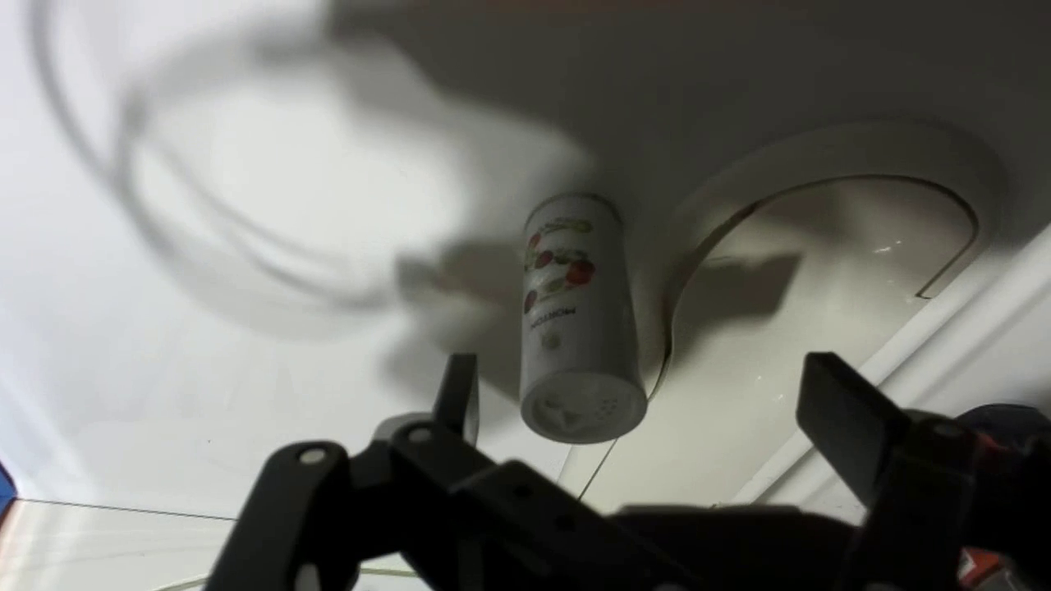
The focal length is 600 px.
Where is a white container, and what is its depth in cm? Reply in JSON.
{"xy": [581, 384], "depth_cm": 18.0}
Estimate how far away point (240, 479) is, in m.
0.40
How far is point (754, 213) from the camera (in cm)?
23.9
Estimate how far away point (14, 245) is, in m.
0.26
